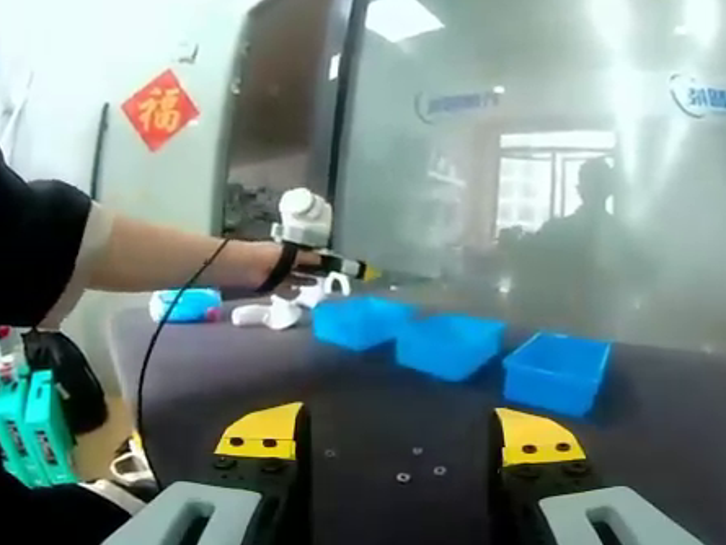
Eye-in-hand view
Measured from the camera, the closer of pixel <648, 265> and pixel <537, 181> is pixel <648, 265>.
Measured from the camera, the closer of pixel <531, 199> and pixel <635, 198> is pixel <635, 198>.
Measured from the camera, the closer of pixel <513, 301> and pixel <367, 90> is pixel <513, 301>.
